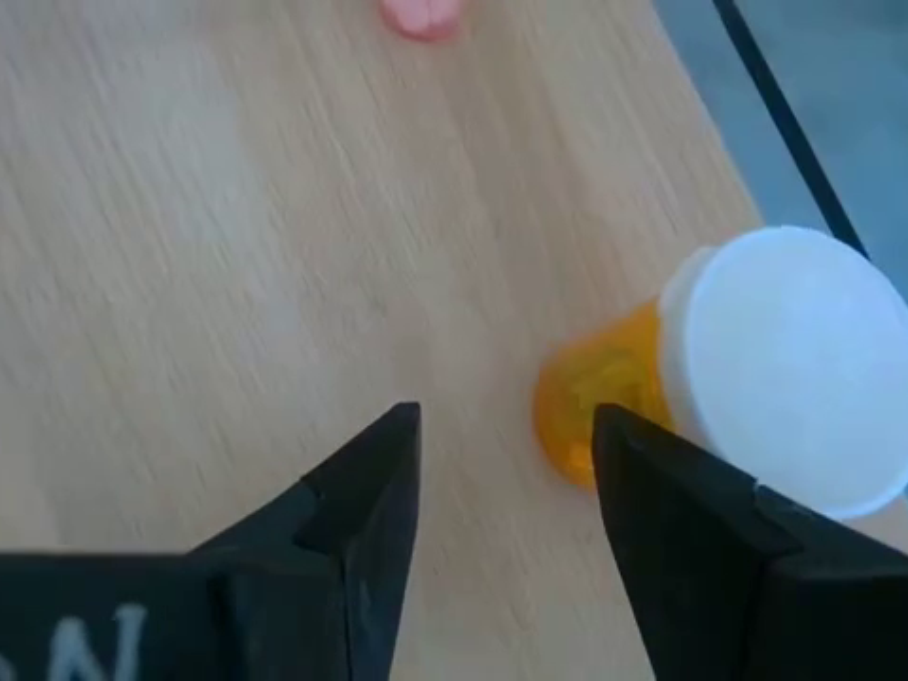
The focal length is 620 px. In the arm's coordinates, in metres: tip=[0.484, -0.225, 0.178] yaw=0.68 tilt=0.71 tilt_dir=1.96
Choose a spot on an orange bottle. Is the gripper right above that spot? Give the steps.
Orange bottle: at (733, 386)
Spot straight below the gripper: (457, 463)
Offset right in the image: about 0.021 m
Offset up in the image: about 0.004 m
Image right, in the arm's axes = (cos(yaw), sin(yaw)) = (cos(0.68), sin(0.68)) = (0.778, 0.629)
Image up, in the arm's axes = (-sin(yaw), cos(yaw)) = (-0.629, 0.778)
Move = offset right * image right + offset up * image up = 0.021 * (0.778, 0.629) + 0.004 * (-0.629, 0.778) = (0.014, 0.016) m
Goal = tip + move = (0.484, -0.225) + (0.014, 0.016) = (0.498, -0.209) m
Length of the move = sqrt(0.014^2 + 0.016^2) = 0.021 m
Lined up (within 0.02 m)? 0.021 >= 0.02, so no
